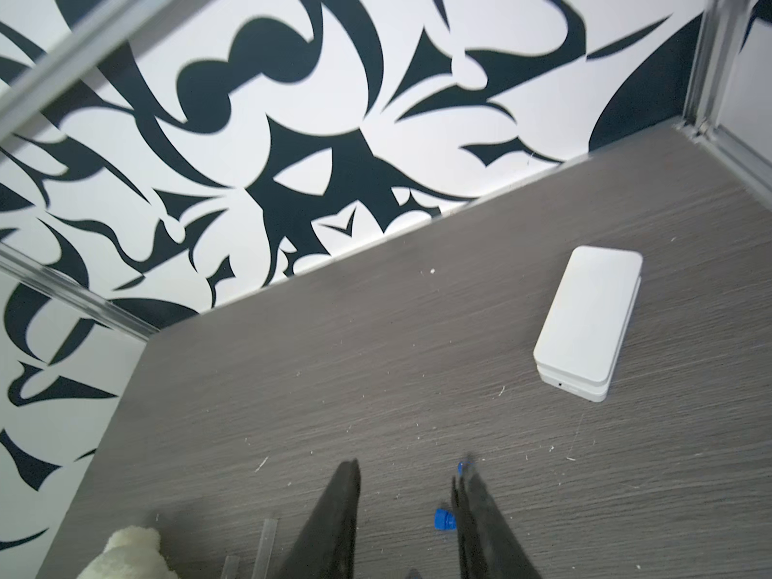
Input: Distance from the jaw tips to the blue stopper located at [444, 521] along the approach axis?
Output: Approximately 12.7 centimetres
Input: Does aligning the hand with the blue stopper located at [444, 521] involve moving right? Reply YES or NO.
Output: YES
